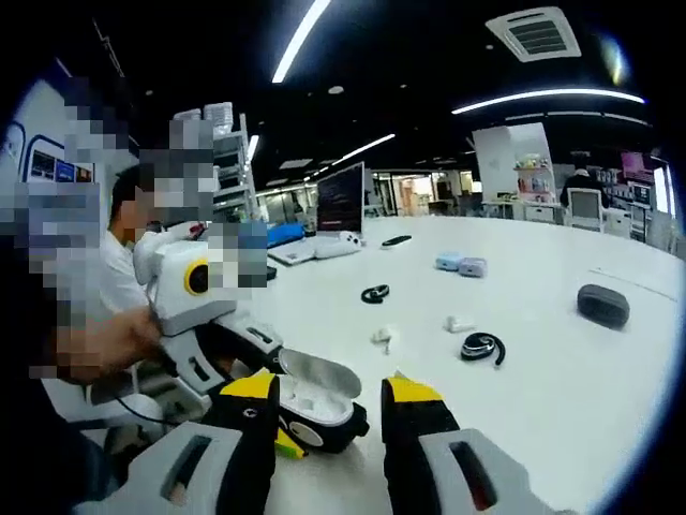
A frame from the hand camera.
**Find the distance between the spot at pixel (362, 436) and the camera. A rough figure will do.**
The camera sees the spot at pixel (362, 436) at a depth of 10 centimetres.

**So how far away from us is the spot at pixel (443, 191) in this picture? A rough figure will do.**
Measured from the camera, the spot at pixel (443, 191) is 499 centimetres away.

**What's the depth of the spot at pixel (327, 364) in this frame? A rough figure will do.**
The estimated depth of the spot at pixel (327, 364) from the camera is 12 centimetres.

